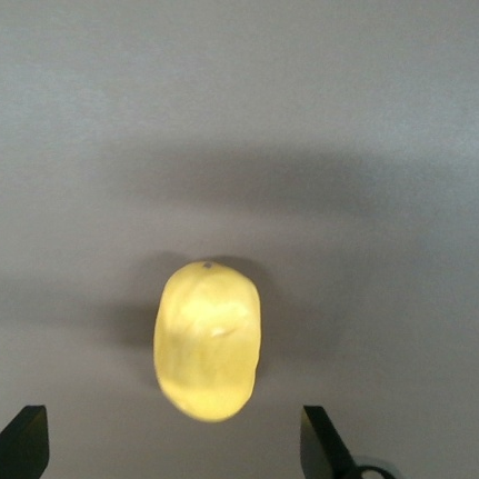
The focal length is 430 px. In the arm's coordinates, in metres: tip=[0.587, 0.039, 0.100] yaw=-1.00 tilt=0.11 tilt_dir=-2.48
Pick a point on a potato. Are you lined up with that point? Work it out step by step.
Potato: pixel (207, 339)
Going straight down, the gripper lands at: (180, 374)
Gap right in the image ≈ 0.014 m
Gap up in the image ≈ 0.020 m
Image right, in the arm's axes = (cos(yaw), sin(yaw)) = (cos(-1.00), sin(-1.00)) = (0.540, -0.841)
Image up, in the arm's axes = (-sin(yaw), cos(yaw)) = (0.841, 0.540)
Move = gap right · image right + gap up · image up = 0.014 · (0.540, -0.841) + 0.020 · (0.841, 0.540) = (0.024, -0.001) m
Goal = tip + move = (0.587, 0.039) + (0.024, -0.001) = (0.611, 0.038) m
Length of the move = √(0.024² + (-0.001)²) = 0.024 m
Lined up (within 0.02 m)? 0.024 ≥ 0.02, so no
